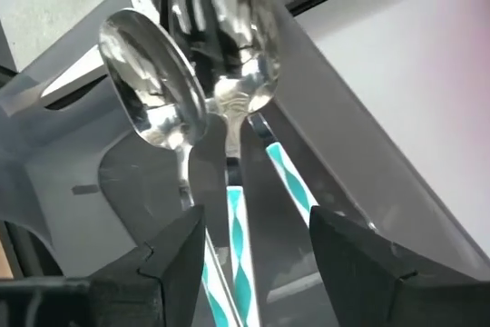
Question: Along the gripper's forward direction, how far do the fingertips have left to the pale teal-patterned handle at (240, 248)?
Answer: 0.012 m forward.

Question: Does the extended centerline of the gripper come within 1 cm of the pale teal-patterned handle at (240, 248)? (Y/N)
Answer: N

